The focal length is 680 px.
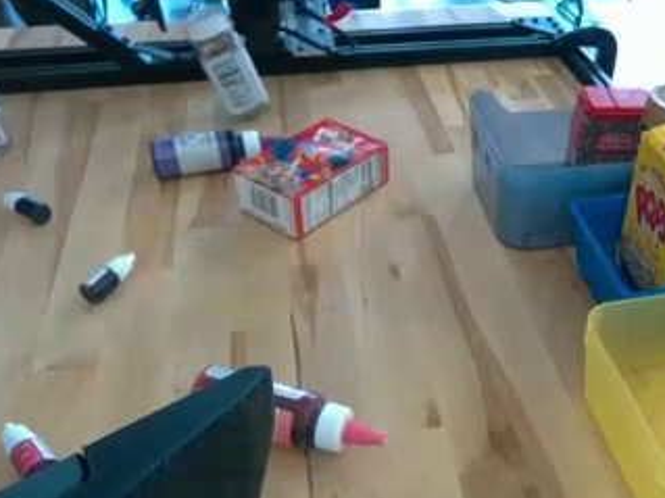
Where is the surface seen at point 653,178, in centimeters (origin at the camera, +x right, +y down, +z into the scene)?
(21.9, -4.9, 43.6)

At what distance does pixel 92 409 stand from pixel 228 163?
275 millimetres

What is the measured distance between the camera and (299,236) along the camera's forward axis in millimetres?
574

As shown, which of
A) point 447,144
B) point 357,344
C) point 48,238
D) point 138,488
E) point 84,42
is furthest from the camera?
point 84,42

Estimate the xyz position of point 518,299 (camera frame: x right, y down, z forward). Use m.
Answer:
(0.143, 0.038, 0.503)

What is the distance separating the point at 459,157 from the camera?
0.66 meters

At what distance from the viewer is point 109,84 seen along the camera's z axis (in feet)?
2.63

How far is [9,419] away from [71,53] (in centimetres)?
49.5

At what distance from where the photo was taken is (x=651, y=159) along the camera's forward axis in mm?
436

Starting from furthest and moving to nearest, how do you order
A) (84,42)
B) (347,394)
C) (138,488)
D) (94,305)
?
1. (84,42)
2. (94,305)
3. (347,394)
4. (138,488)

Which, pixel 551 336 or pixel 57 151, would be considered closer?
pixel 551 336

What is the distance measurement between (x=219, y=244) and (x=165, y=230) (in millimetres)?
51

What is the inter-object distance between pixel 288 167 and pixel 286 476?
0.901ft

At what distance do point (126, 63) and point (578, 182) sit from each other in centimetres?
52.9

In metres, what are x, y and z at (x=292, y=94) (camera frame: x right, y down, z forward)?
(-0.039, -0.170, 0.780)

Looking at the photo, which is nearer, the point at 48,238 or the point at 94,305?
the point at 94,305

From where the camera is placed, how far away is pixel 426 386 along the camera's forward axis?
17.55 inches

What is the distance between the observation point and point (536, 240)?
535mm

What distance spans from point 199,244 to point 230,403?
1.623ft

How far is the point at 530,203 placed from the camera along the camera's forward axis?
508 mm

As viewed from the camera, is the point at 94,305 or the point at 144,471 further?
the point at 94,305

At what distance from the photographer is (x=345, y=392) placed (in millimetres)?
448

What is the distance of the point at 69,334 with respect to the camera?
51.0 centimetres
